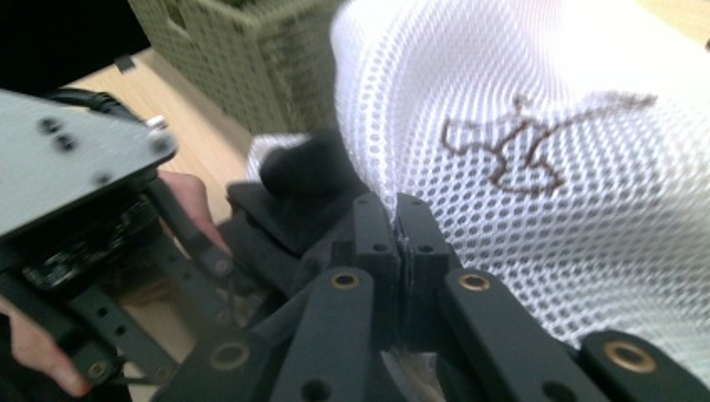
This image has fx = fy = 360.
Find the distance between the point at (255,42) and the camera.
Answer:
8.7 in
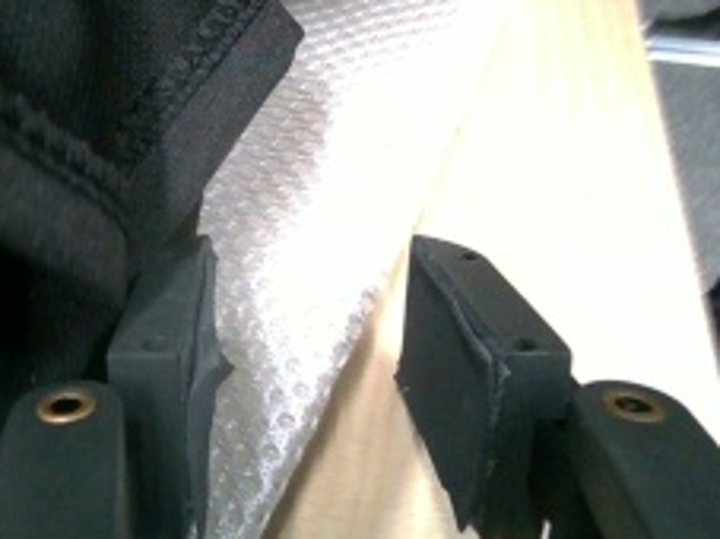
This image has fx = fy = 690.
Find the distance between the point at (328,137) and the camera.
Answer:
5.2 in
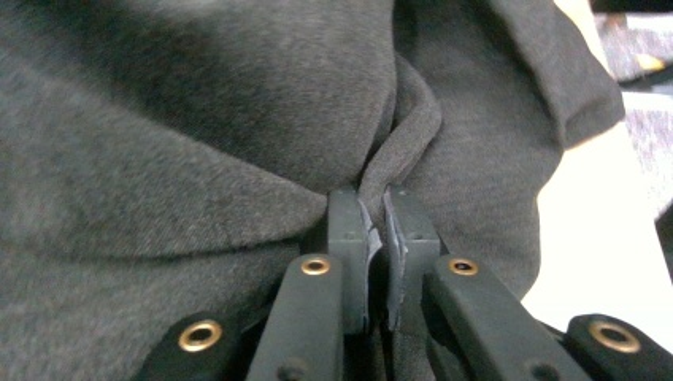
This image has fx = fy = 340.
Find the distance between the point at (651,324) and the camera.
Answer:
4.3 in
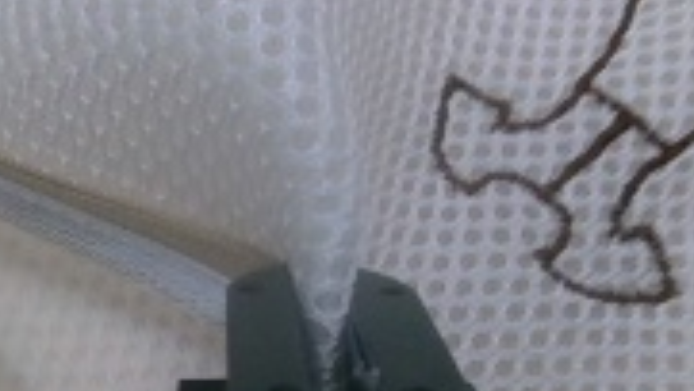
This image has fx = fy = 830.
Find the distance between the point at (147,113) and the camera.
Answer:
4.4 in
